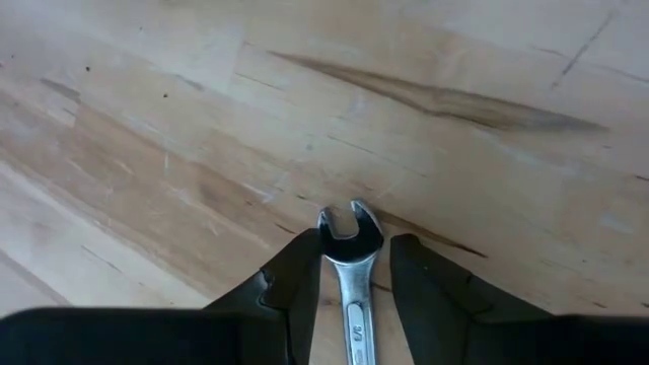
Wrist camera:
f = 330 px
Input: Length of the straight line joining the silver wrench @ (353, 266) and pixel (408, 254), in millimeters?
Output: 22 millimeters.
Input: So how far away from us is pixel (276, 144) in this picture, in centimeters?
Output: 10.0 centimeters.
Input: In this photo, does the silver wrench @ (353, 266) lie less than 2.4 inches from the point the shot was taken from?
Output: No.
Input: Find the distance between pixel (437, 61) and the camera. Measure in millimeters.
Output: 85 millimeters.
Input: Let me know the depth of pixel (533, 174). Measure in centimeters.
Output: 8.2 centimeters.
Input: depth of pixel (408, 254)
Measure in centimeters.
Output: 8.5 centimeters.
